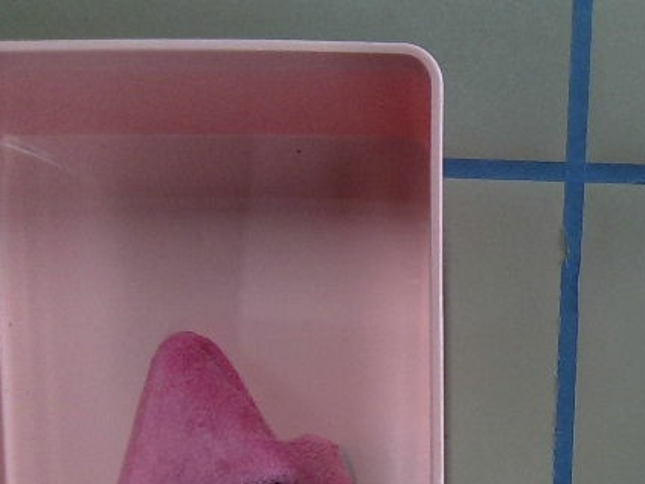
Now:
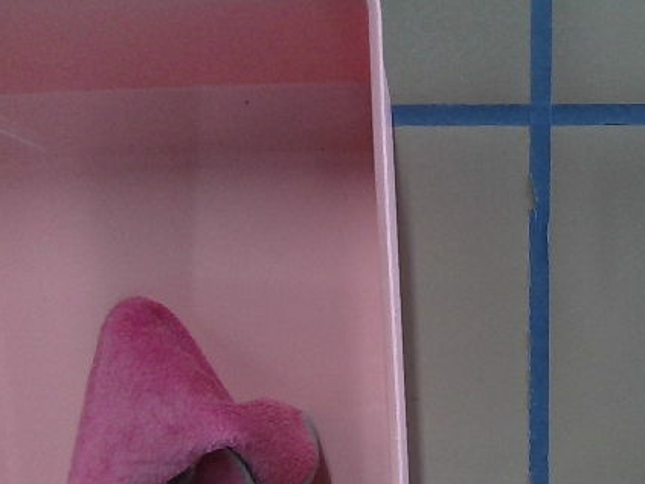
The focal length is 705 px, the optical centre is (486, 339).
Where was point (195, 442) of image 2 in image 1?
[247, 477]
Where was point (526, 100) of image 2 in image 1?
[562, 158]
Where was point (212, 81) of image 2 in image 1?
[267, 130]
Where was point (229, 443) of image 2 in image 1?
[279, 479]
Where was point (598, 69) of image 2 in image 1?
[631, 131]
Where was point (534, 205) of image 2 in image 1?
[566, 256]
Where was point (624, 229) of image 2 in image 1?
out of view
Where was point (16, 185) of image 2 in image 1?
[73, 220]
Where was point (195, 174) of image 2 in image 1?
[246, 216]
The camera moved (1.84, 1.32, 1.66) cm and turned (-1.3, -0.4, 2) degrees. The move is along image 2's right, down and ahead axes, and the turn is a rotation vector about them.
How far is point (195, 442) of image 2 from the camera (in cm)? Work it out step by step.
Match in image 1: (247, 477)
Lens distortion: small
With the camera's turn undone = (247, 477) rotated by (1.3, 0.4, -2) degrees = (258, 468)
Disparity in x = 258 − 195 = 63 px
Pixels from centre = 258 − 486 = -228 px
Depth = (focal length × move right − pixels from centre × move ahead) ÷ disparity = (705 × 1.84 − (-228) × 1.66) ÷ 63 = (1297.2 − (-378.48)) ÷ 63 = 1675.68 ÷ 63 = 26.6 cm
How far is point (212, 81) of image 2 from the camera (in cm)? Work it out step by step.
Match in image 1: (267, 130)
Lens distortion: small
With the camera's turn undone = (267, 130) rotated by (1.3, 0.4, -2) degrees = (263, 121)
Disparity in x = 263 − 212 = 51 px
Pixels from centre = 263 − 486 = -223 px
Depth = (focal length × move right − pixels from centre × move ahead) ÷ disparity = (705 × 1.84 − (-223) × 1.66) ÷ 51 = (1297.2 − (-370.18)) ÷ 51 = 1667.38 ÷ 51 = 32.7 cm
